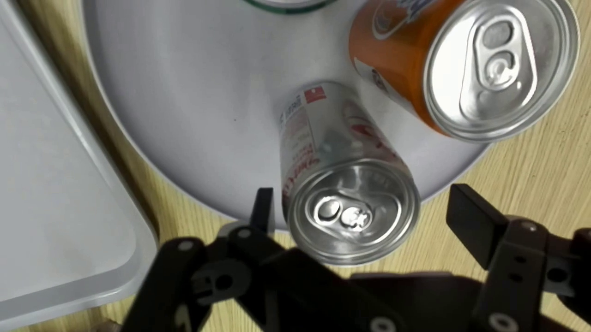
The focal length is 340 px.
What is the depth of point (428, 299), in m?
0.085
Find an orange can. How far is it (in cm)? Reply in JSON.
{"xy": [402, 59], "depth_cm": 12.7}
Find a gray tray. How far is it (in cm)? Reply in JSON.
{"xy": [56, 162], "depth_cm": 22.8}
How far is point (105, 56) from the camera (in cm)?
19.4
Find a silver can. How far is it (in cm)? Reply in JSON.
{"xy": [343, 175], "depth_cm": 12.8}
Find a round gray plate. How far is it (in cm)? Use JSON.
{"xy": [198, 106], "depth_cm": 21.8}
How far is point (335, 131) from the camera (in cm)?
14.6
